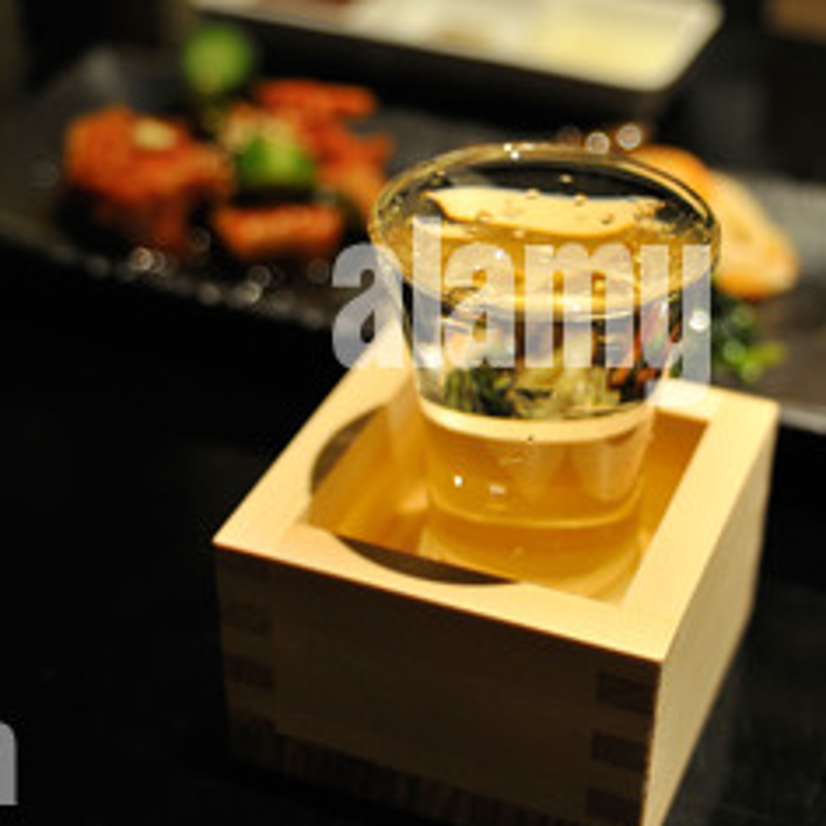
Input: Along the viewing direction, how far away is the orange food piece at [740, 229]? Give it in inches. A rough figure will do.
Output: 26
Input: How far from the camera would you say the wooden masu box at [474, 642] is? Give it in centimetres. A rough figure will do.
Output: 47
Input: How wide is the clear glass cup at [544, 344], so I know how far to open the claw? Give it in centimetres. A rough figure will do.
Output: 5
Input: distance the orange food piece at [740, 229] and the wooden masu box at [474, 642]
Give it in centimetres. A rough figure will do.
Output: 22
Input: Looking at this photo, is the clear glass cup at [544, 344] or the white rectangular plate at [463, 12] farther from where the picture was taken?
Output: white rectangular plate
